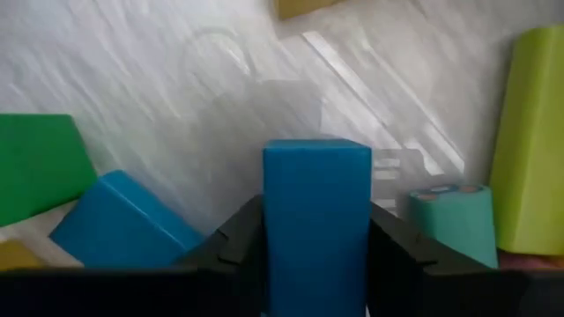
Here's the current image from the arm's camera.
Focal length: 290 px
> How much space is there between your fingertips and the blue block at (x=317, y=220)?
About 1.2 inches.
